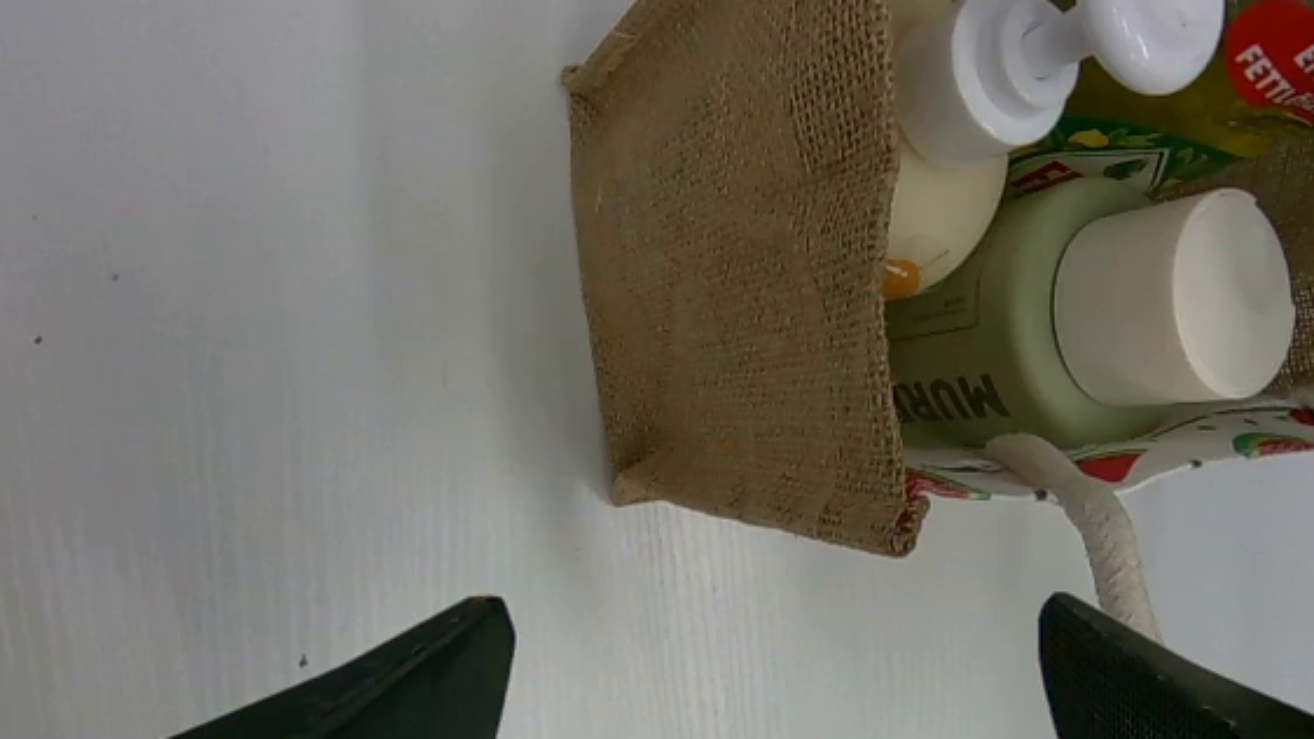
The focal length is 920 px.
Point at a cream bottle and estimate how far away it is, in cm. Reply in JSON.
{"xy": [1104, 307], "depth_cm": 20.7}
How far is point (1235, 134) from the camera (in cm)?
21.8
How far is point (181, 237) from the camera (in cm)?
24.7
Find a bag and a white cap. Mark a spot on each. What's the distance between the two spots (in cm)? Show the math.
Bag: pixel (735, 160), depth ≈ 20.1 cm
White cap: pixel (1172, 291), depth ≈ 19.4 cm
Difference in the image plane ≈ 9.8 cm
Depth difference = 20.1 - 19.4 = 0.7 cm
Straight-line distance = √(difference in the image plane² + depth difference²) = √(9.8² + 0.7²) = 9.8 cm
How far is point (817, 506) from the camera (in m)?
0.19
